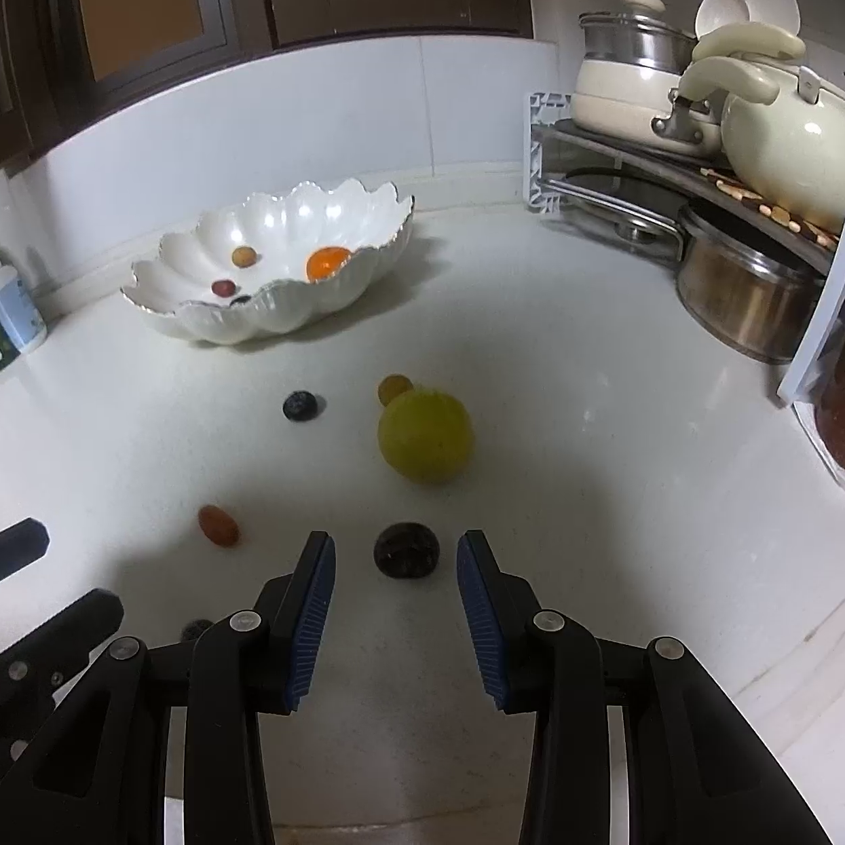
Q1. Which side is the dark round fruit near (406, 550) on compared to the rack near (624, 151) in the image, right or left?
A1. left

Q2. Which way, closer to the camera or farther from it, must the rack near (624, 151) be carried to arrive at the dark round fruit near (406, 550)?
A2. closer

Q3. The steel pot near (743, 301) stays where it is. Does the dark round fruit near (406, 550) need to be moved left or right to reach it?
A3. right

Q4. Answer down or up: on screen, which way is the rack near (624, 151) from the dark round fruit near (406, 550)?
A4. up

